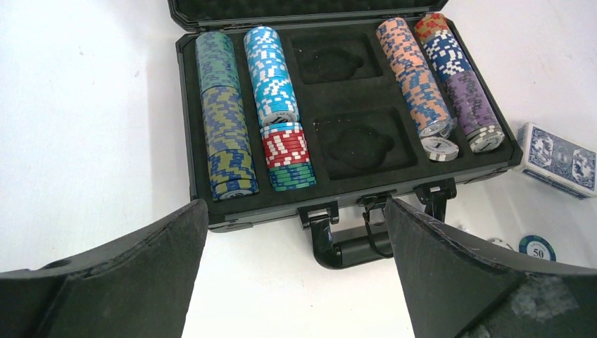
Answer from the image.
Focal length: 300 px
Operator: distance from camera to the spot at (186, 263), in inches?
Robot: 4.7 inches
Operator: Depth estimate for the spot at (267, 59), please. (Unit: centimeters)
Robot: 29.7 centimeters
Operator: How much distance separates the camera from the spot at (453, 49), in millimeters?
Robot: 334 millimeters
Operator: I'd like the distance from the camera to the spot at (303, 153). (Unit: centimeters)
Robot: 27.0 centimeters
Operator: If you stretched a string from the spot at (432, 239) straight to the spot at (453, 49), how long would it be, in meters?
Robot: 0.311 meters
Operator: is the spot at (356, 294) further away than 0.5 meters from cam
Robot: no
